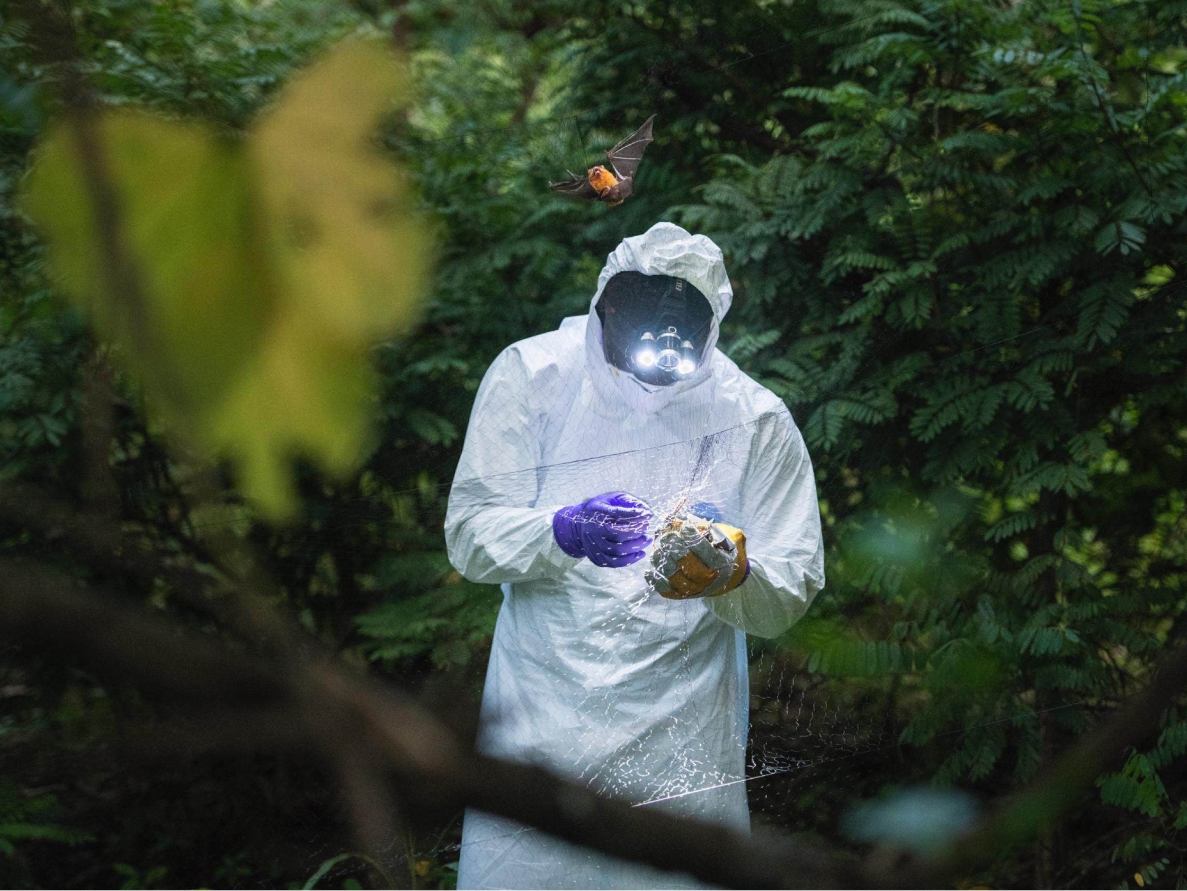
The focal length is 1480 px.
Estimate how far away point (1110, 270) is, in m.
2.96
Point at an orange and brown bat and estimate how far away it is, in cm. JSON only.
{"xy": [604, 176], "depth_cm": 248.3}
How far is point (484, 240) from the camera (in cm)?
306.7
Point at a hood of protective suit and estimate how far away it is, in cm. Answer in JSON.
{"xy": [659, 262], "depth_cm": 229.5}
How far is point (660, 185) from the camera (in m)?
2.78
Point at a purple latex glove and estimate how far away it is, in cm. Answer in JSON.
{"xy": [604, 529], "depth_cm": 218.1}
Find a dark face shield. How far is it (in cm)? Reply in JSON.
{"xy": [653, 327], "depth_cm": 230.5}
